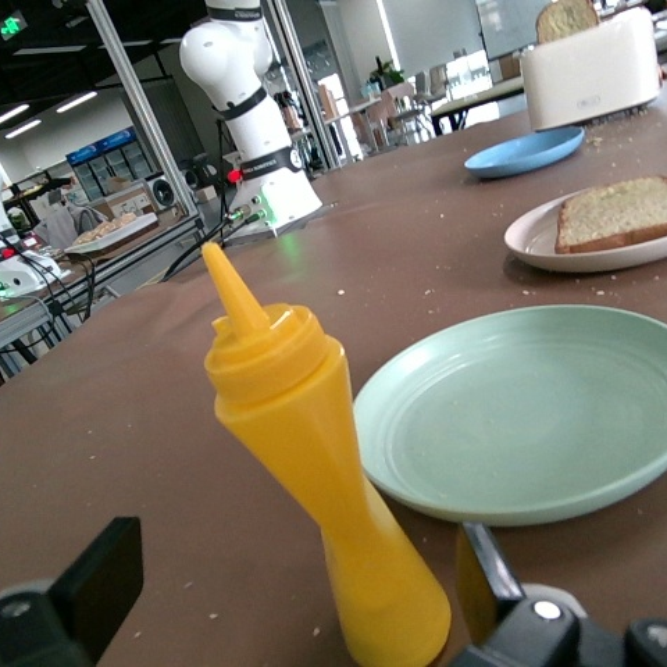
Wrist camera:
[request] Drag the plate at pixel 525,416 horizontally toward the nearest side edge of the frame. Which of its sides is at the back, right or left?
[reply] left
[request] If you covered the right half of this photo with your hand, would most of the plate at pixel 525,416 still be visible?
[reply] no
